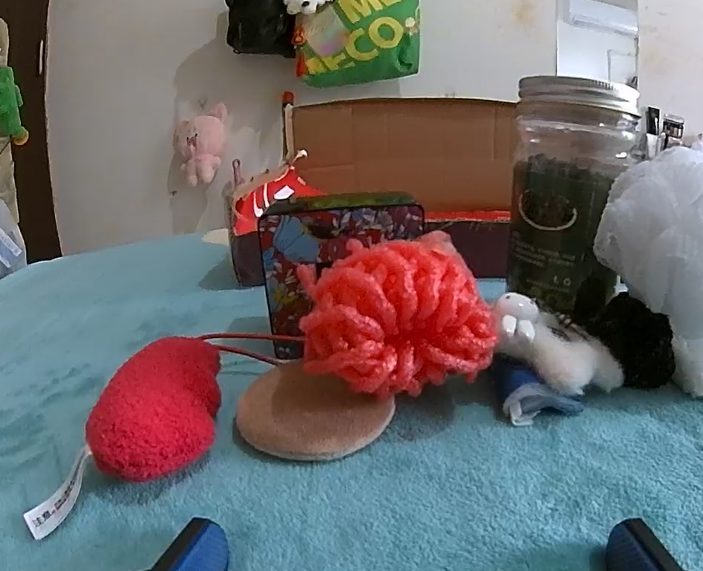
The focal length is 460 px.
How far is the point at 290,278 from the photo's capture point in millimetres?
193

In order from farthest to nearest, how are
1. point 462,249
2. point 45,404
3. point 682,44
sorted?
point 682,44 → point 462,249 → point 45,404

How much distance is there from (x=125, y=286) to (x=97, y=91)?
4.652 feet

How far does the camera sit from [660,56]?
1.168 meters

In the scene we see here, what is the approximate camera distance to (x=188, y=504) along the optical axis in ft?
0.384

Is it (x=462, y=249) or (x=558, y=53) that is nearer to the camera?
(x=462, y=249)

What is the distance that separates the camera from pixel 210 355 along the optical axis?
0.166 metres

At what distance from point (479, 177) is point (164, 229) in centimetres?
125.1

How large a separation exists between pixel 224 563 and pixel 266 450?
0.043 metres

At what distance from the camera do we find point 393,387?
0.127 metres

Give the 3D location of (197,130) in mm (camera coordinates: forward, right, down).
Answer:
(1302, -475, -493)

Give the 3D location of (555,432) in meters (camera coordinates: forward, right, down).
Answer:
(0.137, 0.069, 0.048)

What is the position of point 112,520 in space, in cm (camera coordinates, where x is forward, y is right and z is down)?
(11.1, -7.5, 6.4)

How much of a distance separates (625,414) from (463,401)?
0.063 m

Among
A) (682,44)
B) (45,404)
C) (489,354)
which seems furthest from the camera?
(682,44)

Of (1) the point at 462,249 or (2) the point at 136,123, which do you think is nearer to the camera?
(1) the point at 462,249

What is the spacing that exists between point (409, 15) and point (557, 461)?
124.6 cm

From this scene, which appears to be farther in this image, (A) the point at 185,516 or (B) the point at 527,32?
(B) the point at 527,32

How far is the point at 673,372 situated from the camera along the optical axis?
153 mm

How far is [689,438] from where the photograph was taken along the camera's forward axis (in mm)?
124

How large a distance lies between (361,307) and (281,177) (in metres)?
0.356

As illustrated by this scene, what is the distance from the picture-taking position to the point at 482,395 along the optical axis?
0.163m

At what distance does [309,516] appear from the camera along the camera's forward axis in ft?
0.364
